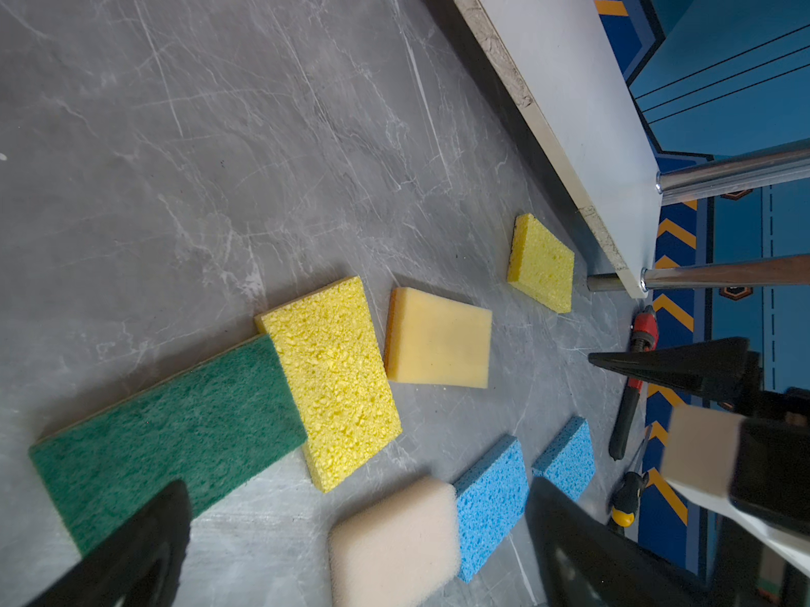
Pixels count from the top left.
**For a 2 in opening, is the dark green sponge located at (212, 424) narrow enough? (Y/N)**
N

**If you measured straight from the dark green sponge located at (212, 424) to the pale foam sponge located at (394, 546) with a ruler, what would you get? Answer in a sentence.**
The distance of the dark green sponge located at (212, 424) from the pale foam sponge located at (394, 546) is about 0.161 m.

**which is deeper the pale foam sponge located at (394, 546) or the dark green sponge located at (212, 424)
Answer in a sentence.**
Of the pale foam sponge located at (394, 546) and the dark green sponge located at (212, 424), the one farther from the camera is the pale foam sponge.

